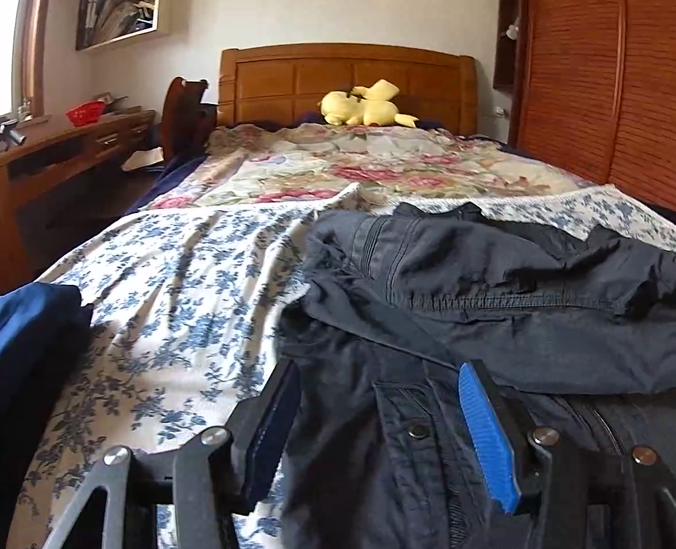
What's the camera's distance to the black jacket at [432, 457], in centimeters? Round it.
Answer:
21 cm
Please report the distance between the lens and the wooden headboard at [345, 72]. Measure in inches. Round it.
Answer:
67 in
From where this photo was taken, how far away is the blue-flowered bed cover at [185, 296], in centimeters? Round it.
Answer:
44 cm
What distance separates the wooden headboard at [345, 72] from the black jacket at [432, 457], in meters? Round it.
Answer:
1.93 m
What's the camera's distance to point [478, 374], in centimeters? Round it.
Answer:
10 cm
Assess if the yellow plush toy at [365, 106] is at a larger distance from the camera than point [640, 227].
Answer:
yes
